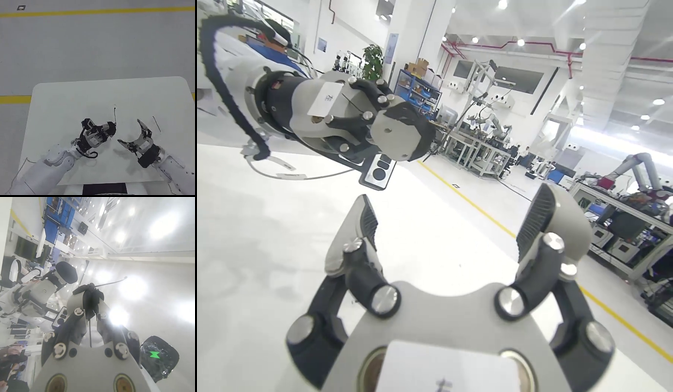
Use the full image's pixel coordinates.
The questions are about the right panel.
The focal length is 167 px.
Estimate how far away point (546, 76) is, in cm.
557.6
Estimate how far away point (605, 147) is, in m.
5.482
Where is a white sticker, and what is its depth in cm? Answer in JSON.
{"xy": [325, 97], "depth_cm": 14.9}
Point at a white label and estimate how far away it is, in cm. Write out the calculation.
Pixel: (451, 367)
Endpoints: (382, 365), (517, 365)
Apparent size = 517 - 382 = 135 px
Actual size ≈ 3.6 cm
Depth = focal length · actual size / apparent size = 167 · 3.6 / 135 = 4.5 cm
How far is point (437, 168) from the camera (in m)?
3.275
